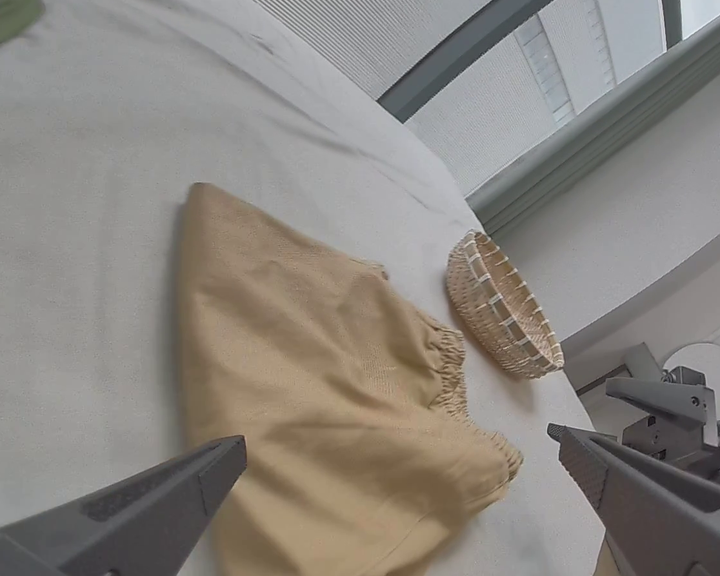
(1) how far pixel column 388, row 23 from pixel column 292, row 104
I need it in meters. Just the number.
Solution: 0.948
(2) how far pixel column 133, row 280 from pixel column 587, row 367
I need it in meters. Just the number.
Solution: 2.657
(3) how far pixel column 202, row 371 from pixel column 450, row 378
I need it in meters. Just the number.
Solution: 0.203
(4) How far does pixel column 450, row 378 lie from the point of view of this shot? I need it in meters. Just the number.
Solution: 0.276
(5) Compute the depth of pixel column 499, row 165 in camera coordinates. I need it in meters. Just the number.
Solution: 1.656
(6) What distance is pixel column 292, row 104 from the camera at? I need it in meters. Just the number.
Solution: 0.456
